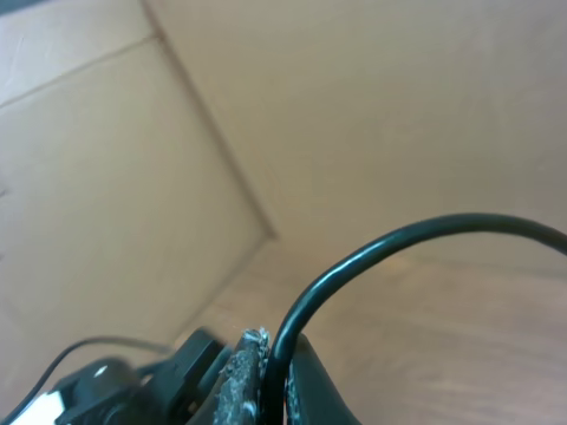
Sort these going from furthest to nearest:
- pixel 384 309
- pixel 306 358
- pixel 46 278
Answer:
pixel 46 278, pixel 384 309, pixel 306 358

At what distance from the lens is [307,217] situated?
102.1 cm

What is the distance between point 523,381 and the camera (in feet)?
1.788

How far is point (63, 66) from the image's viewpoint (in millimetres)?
852

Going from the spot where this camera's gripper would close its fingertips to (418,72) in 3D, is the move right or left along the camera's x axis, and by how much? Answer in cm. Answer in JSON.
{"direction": "right", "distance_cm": 20.7}

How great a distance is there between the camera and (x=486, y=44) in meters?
0.502

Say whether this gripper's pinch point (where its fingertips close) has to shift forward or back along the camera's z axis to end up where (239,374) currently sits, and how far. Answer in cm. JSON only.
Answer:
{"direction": "back", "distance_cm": 2.5}

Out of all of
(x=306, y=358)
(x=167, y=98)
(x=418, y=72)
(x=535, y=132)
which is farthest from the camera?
(x=167, y=98)

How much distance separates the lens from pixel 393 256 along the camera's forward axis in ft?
2.918

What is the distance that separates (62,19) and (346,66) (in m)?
0.660

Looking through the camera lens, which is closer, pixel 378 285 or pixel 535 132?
pixel 535 132

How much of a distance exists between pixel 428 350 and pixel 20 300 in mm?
816

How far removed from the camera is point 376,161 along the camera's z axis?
2.462 ft

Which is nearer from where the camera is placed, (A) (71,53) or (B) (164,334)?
(A) (71,53)

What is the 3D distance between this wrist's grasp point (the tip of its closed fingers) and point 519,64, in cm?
55.2

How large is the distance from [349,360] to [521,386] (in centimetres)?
28.1

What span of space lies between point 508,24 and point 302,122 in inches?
16.27

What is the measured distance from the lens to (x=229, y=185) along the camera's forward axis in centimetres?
114.6

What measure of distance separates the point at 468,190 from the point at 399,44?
0.275m

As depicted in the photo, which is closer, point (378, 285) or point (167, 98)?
point (378, 285)

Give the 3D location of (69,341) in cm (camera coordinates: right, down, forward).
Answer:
(-48.7, 29.4, 86.8)

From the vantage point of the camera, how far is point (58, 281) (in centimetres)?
84.9

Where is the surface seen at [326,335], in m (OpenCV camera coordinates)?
(0.090, 0.256, 0.795)

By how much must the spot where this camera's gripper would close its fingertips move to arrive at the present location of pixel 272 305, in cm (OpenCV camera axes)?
(-2.8, 19.7, 86.5)

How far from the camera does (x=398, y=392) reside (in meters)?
0.622

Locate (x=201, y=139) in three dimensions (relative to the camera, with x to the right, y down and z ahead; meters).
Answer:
(-0.230, -0.204, 1.074)

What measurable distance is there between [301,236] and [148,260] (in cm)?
42.0
